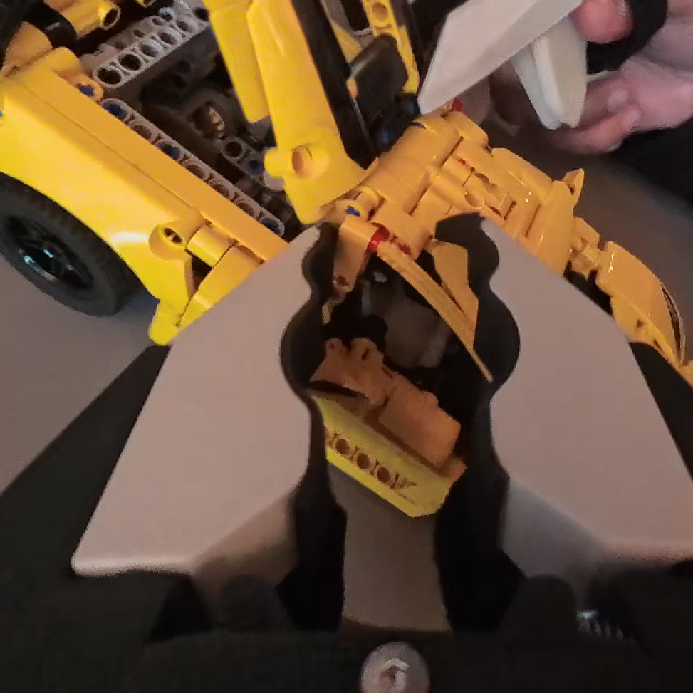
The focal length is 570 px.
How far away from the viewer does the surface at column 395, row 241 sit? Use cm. 13.9 cm or so.
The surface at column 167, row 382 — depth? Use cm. 9.1 cm from the camera.
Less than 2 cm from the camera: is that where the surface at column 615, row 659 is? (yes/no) no
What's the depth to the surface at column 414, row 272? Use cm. Close to 13.8 cm.
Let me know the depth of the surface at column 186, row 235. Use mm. 140 mm from the camera.
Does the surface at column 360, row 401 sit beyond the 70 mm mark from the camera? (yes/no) yes
